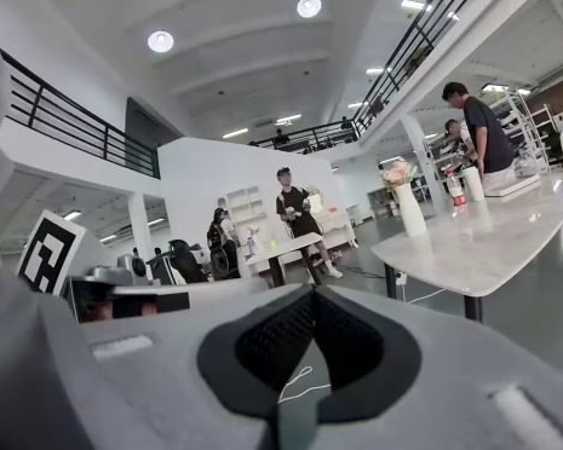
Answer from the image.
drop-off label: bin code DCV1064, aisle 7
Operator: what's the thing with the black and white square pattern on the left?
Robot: a printed marker tag
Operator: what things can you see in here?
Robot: there are tables, a vase of flowers, a bottle with a red label, some people, shelves, railings and ceiling lights.
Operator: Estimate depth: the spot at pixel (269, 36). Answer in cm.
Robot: 389 cm
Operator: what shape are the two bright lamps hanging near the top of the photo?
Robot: they look round.
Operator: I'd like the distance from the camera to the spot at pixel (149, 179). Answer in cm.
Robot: 384 cm
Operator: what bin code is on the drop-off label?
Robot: the bin code is DCV1064.
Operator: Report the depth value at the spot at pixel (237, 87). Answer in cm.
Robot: 577 cm
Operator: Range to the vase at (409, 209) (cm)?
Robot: 69 cm
